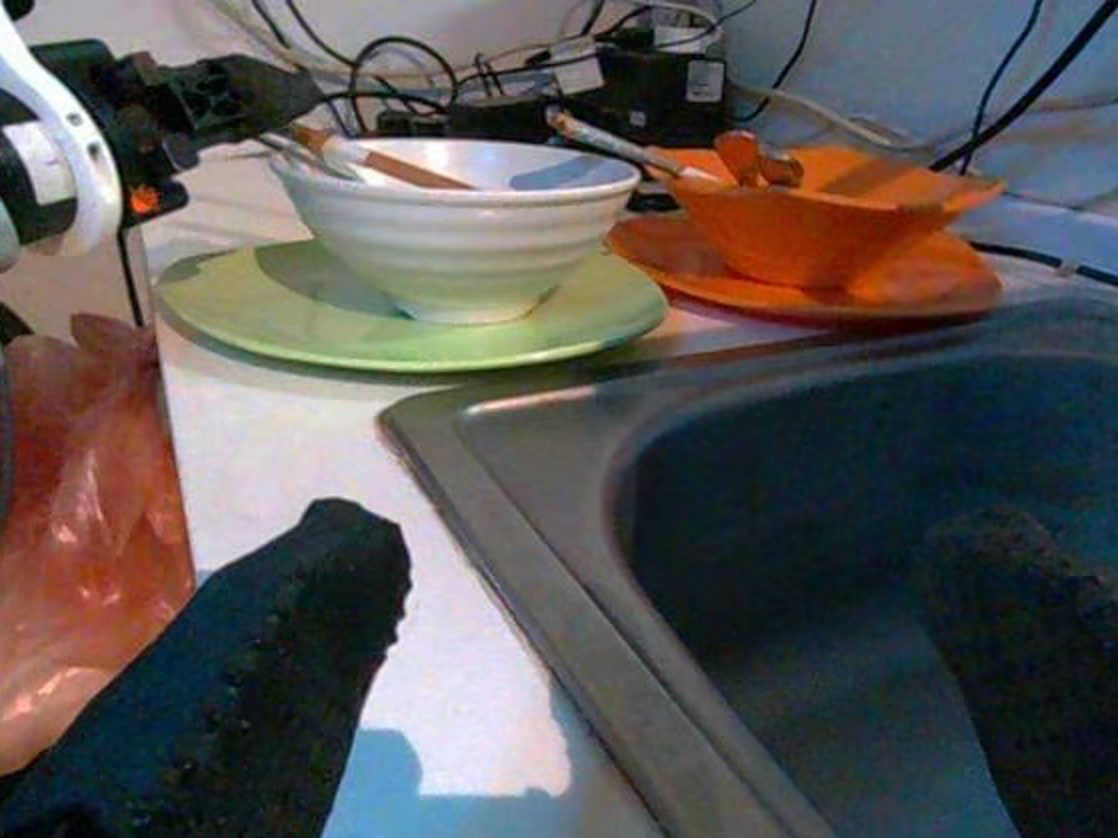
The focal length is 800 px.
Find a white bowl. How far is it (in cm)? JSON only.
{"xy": [455, 255], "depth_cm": 33.1}
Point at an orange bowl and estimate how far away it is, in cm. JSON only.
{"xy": [859, 209], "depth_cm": 38.8}
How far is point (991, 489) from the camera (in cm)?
42.5
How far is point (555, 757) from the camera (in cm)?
16.3
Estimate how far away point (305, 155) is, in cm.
36.3
